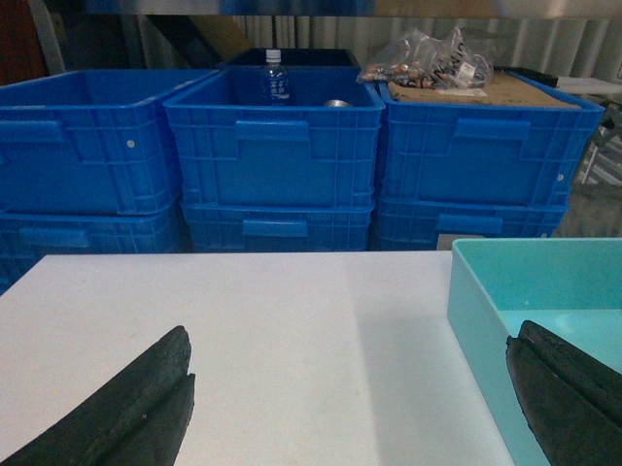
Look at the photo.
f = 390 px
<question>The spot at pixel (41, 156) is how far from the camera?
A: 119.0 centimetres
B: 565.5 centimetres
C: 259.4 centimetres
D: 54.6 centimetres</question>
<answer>D</answer>
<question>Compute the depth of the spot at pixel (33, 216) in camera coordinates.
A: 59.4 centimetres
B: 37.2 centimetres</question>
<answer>A</answer>
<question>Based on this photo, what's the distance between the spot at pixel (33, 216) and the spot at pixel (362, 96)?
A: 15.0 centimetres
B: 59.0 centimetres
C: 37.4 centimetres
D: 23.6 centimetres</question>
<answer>B</answer>
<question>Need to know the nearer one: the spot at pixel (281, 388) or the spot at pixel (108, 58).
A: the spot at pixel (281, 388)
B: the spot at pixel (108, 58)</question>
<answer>A</answer>
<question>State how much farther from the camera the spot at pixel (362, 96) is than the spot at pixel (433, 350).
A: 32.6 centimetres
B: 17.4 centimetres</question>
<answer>A</answer>
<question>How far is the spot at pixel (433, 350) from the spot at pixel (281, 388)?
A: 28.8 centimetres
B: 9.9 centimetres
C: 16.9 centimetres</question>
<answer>C</answer>
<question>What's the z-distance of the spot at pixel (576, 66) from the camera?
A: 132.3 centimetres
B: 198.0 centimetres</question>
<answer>B</answer>
